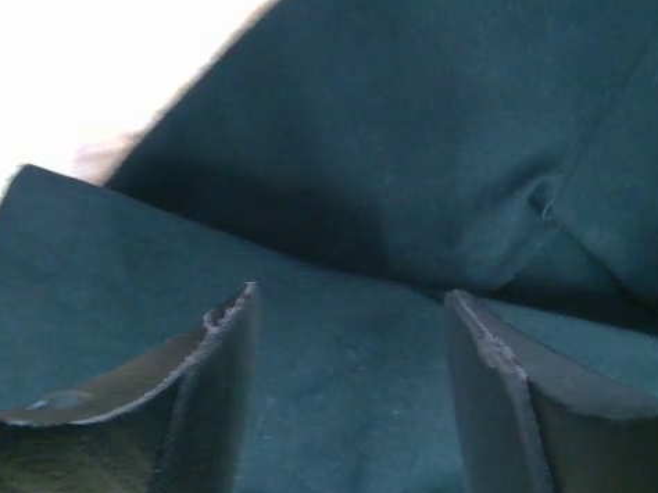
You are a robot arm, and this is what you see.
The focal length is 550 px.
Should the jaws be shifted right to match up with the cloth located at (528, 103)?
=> Yes
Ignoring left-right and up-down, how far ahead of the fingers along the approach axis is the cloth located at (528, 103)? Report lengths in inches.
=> 2.4in
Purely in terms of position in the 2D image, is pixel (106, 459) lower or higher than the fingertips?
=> Lower
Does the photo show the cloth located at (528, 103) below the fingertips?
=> No
